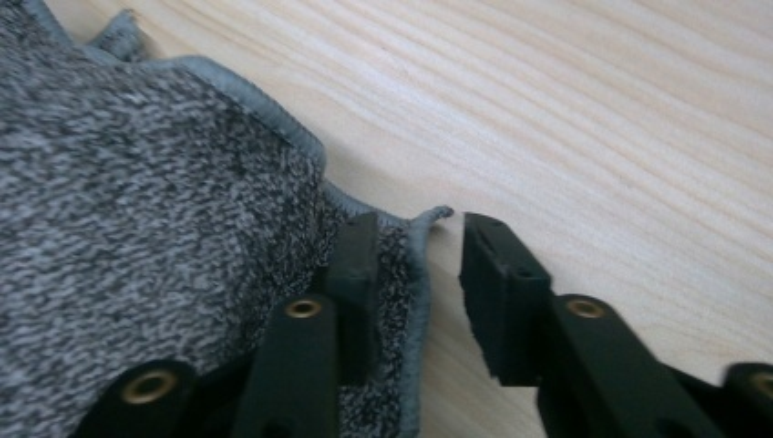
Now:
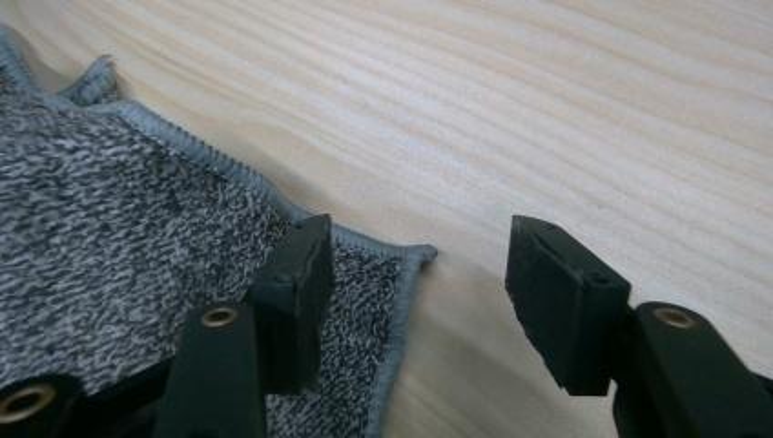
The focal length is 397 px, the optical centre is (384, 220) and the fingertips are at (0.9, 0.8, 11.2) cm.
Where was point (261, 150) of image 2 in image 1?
[300, 112]
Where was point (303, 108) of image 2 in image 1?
[341, 72]
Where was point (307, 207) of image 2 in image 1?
[349, 181]
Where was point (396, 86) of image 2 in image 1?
[435, 56]
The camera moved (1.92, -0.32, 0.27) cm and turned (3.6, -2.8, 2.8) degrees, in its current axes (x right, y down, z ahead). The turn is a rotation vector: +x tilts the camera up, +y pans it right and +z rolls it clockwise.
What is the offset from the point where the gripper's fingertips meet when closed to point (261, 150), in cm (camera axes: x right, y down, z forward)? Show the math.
Match in image 1: (300, 112)
Lens distortion: small
Corrected for the turn = (300, 112) rotated by (-3.6, 2.8, -2.8) degrees = (317, 143)
Shift in x = 317 - 261 = 56 px
Pixels from centre = 317 - 384 = -67 px
Depth = (focal length * move right - pixels from centre * move ahead) / shift = (397 * 1.92 - (-67) * 0.27) / 56 = (762.24 - (-18.09)) / 56 = 780.33 / 56 = 13.9 cm
Right of the camera = (x - centre x) * depth / focal length = (261 - 384) * 13.9 / 397 = -4.3 cm
Down from the camera = (y - centre y) * depth / focal length = (150 - 220) * 13.9 / 397 = -2.5 cm
Offset = (right, down, depth) - fingertips = (-4.3, -2.5, 13.9) - (0.9, 0.8, 11.2) = (-5.2, -3.3, 2.7) cm
Between the fingers? no
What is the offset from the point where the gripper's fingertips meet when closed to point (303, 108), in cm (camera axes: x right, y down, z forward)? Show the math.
Match in image 1: (341, 72)
Lens distortion: small
Corrected for the turn = (341, 72) rotated by (-3.6, 2.8, -2.8) degrees = (355, 102)
Shift in x = 355 - 303 = 52 px
Pixels from centre = 355 - 384 = -29 px
Depth = (focal length * move right - pixels from centre * move ahead) / shift = (397 * 1.92 - (-29) * 0.27) / 52 = (762.24 - (-7.83)) / 52 = 770.07 / 52 = 14.8 cm
Right of the camera = (x - centre x) * depth / focal length = (303 - 384) * 14.8 / 397 = -3.0 cm
Down from the camera = (y - centre y) * depth / focal length = (108 - 220) * 14.8 / 397 = -4.2 cm
Offset = (right, down, depth) - fingertips = (-3.0, -4.2, 14.8) - (0.9, 0.8, 11.2) = (-3.9, -5.0, 3.6) cm
Between the fingers? no
